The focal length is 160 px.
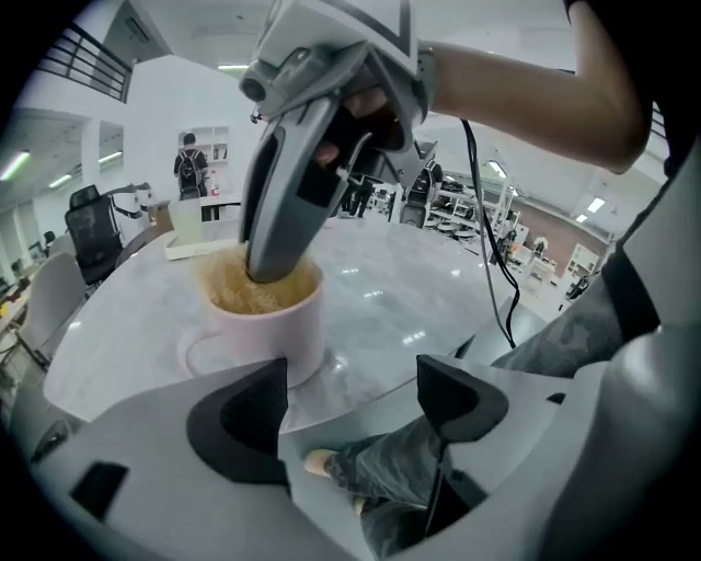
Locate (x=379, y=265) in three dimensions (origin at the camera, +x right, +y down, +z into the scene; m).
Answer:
(0.059, -0.028, 0.357)

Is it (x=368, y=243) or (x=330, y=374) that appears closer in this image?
(x=330, y=374)

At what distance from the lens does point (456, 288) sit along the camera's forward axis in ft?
1.051

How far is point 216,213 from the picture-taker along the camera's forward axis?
1153 mm

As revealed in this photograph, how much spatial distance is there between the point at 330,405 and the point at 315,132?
0.610 ft

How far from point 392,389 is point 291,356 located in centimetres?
9.9

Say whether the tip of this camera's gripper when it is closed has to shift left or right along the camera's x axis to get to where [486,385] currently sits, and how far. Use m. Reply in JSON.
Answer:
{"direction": "right", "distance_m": 0.034}

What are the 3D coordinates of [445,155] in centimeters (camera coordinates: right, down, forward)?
(194.6, -259.7, 272.7)

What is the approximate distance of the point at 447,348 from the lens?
0.184 meters

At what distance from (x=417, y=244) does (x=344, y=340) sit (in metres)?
0.477

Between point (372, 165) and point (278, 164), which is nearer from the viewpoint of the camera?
point (278, 164)

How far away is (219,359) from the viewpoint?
0.418 feet

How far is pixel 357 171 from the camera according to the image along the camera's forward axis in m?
0.122

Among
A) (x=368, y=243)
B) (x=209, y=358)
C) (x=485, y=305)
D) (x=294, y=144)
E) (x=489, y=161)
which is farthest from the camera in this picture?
(x=489, y=161)

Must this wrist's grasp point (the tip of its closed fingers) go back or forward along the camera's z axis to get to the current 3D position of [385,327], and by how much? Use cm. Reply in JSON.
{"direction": "forward", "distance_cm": 9.5}

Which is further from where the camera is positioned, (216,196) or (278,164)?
(216,196)

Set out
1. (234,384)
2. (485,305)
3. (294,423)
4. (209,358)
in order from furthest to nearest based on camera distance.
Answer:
(485,305), (209,358), (294,423), (234,384)

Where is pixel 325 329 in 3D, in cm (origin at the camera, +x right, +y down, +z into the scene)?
(-3.1, 6.0, 18.9)

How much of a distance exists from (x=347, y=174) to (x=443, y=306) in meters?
0.256

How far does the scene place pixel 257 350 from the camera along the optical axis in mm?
91

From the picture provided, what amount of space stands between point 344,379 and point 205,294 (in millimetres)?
137

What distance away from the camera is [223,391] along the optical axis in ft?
0.108

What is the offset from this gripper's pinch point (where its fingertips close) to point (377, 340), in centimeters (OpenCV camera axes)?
(2.1, 1.9, 7.6)

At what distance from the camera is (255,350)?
0.090m

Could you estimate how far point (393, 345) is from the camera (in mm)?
181

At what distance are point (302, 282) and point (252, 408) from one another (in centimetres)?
9.6

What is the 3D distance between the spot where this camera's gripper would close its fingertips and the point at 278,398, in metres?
0.069
